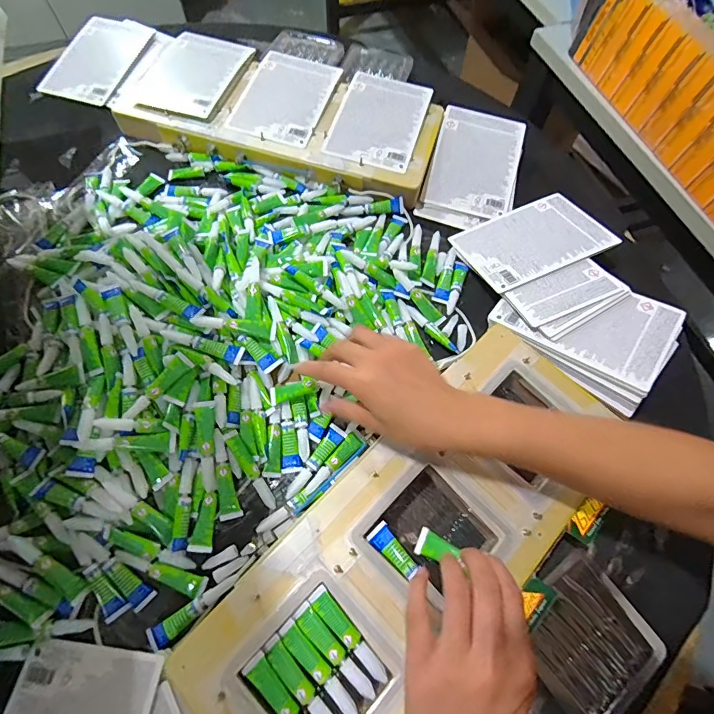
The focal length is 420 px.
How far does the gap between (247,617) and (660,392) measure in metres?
0.50

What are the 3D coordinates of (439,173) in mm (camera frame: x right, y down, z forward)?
(112, -249, 564)

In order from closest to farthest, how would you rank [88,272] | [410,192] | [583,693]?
[583,693]
[88,272]
[410,192]

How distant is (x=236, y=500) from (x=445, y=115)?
572 millimetres

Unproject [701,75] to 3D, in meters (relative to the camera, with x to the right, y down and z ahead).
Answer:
(0.441, -0.359, 0.531)

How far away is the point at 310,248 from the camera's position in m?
0.49

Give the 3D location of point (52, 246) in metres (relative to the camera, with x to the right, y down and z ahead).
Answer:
(-0.360, -0.131, 0.491)

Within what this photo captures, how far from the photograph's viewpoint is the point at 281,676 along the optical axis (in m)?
0.32

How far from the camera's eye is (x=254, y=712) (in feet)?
0.99

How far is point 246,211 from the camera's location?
1.657 ft

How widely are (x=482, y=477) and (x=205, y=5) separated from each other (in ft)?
9.01

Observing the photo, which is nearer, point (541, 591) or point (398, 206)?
point (541, 591)

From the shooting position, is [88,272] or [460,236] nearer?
[88,272]

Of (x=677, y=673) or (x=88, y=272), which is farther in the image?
(x=88, y=272)

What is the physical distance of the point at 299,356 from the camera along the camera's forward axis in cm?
43.1

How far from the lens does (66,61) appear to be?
2.073 ft

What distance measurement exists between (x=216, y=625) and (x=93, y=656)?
0.11 meters

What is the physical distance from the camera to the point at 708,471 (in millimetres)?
278

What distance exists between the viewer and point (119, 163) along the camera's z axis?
0.56 meters

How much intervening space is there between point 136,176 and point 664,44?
2.412 ft

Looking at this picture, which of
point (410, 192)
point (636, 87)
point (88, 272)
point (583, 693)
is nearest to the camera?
point (583, 693)

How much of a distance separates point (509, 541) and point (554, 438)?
108 millimetres

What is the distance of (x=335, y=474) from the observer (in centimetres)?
40.3
